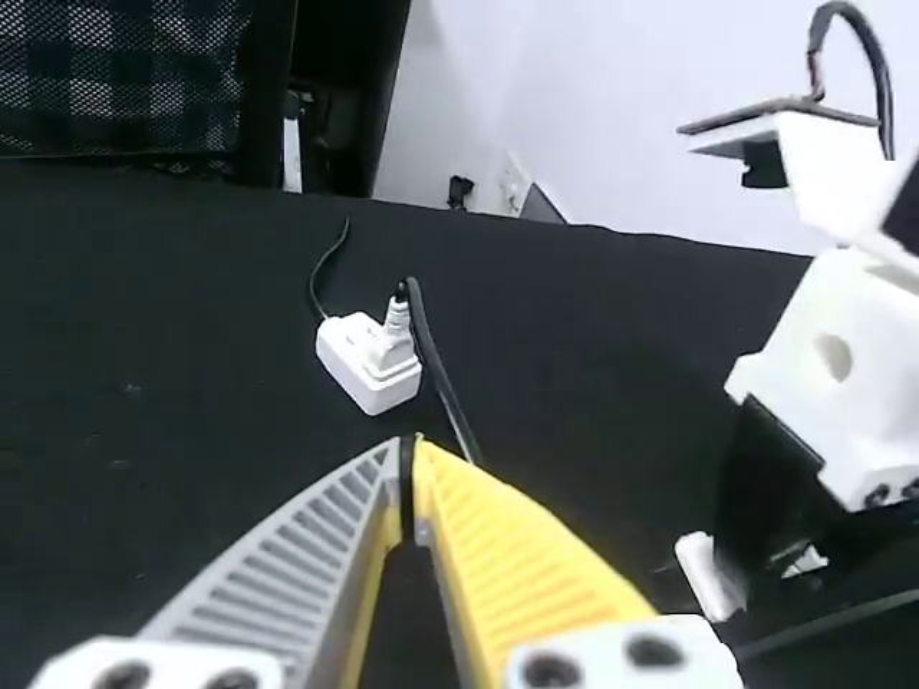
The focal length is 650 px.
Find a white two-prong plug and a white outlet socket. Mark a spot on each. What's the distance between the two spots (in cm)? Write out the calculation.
White two-prong plug: pixel (371, 359), depth ~ 27.4 cm
White outlet socket: pixel (514, 183), depth ~ 144.6 cm
Gap across the image ~ 40.0 cm
Depth gap = 144.6 - 27.4 = 117.2 cm
Distance = sqrt(gap across the image**2 + depth gap**2) = sqrt(40.0**2 + 117.2**2) = 123.8 cm
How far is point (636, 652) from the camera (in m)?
0.074
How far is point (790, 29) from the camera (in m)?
0.785
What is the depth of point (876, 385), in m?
0.123
